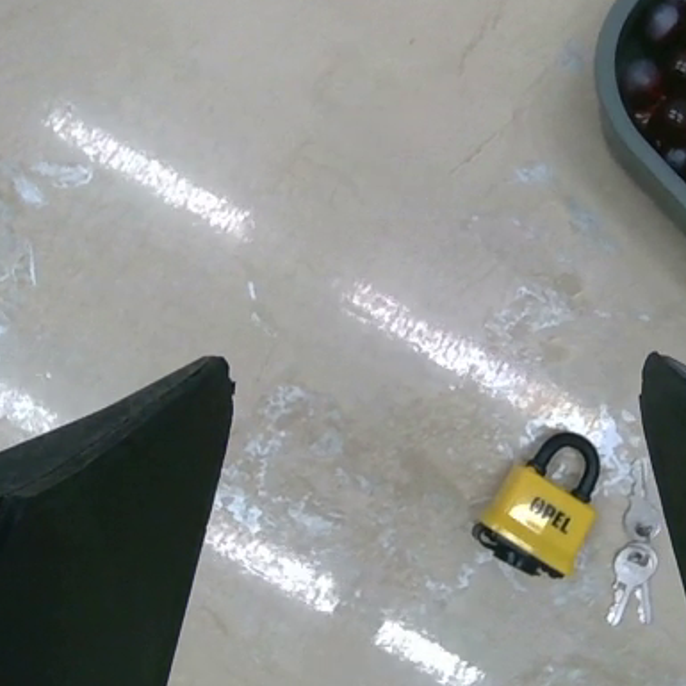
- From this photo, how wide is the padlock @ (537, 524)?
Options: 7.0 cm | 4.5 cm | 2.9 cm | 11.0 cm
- 4.5 cm
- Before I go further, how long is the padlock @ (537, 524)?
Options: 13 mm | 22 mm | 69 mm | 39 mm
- 69 mm
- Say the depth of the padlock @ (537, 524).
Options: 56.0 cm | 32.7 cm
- 32.7 cm
